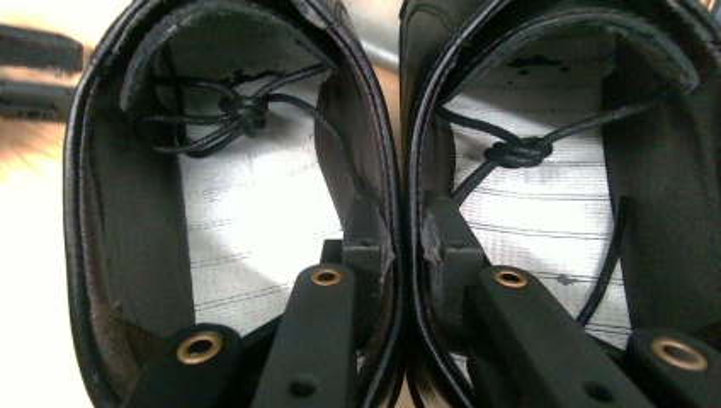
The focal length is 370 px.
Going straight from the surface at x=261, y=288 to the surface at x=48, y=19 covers 25.7 cm.
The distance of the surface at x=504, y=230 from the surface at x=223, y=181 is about 15.8 cm.
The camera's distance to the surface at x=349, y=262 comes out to 8.0 cm.
